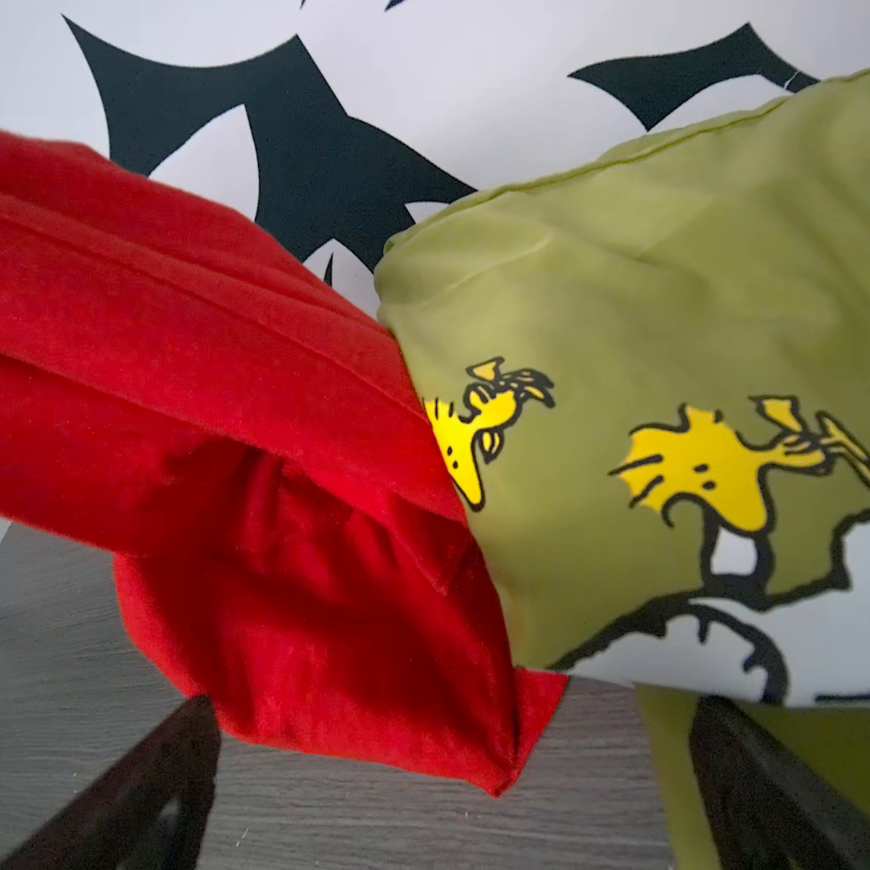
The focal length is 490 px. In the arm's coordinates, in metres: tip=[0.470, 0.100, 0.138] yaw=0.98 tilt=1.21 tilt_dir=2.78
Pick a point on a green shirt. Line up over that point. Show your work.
Green shirt: at (850, 301)
Where the gripper would land: (630, 782)
Error right in the picture ≈ 0.114 m
Error up in the picture ≈ 0.110 m
Picture right, in the arm's axes = (cos(yaw), sin(yaw)) = (cos(0.98), sin(0.98)) = (0.557, 0.830)
Picture up, in the arm's axes = (-sin(yaw), cos(yaw)) = (-0.830, 0.557)
Move = error right × picture right + error up × picture up = 0.114 × (0.557, 0.830) + 0.110 × (-0.830, 0.557) = (-0.028, 0.156) m
Goal = tip + move = (0.470, 0.100) + (-0.028, 0.156) = (0.442, 0.256) m
Length of the move = √((-0.028)² + 0.156²) = 0.158 m
Lined up before moving (within 0.02 m)? 0.158 ≥ 0.02, so no
